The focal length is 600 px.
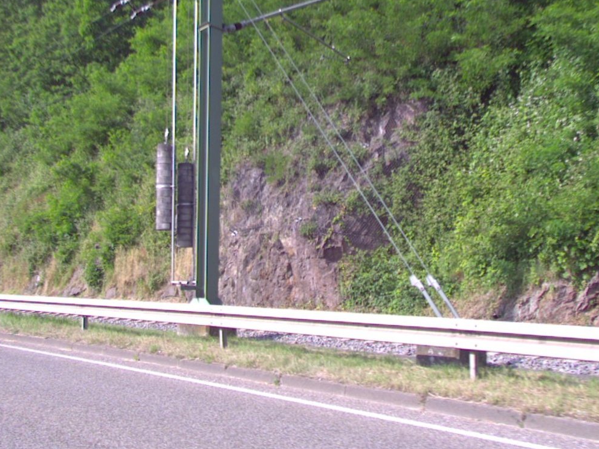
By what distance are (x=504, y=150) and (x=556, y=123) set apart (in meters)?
1.55

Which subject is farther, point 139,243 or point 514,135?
point 139,243

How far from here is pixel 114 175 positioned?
29569 mm

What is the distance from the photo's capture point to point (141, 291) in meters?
23.7

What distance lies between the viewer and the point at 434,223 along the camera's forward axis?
58.1 ft

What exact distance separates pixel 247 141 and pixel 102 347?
13589mm

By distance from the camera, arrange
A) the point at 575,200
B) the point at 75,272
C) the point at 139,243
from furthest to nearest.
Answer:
the point at 75,272
the point at 139,243
the point at 575,200

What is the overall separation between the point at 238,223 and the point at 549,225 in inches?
434

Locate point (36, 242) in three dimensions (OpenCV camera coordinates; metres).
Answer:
(-12.62, 0.83, 28.90)

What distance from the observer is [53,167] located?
34.1 meters

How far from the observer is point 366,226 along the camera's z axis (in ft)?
61.2

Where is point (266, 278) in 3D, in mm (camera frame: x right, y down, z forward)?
(-1079, 1705, 19540)

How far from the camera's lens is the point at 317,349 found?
9.47 meters

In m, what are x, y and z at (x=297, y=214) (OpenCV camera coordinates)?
(-0.07, -0.31, 19.48)

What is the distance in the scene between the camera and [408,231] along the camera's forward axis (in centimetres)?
1807

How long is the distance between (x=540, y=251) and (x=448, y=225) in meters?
3.65

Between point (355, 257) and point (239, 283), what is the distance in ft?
13.2

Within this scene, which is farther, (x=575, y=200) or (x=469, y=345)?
(x=575, y=200)

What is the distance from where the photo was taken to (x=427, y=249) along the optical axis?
1758 centimetres

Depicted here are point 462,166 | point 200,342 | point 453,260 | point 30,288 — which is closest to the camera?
point 200,342

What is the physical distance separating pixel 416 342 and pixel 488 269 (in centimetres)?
935

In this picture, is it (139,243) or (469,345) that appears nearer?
(469,345)

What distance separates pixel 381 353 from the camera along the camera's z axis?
943cm
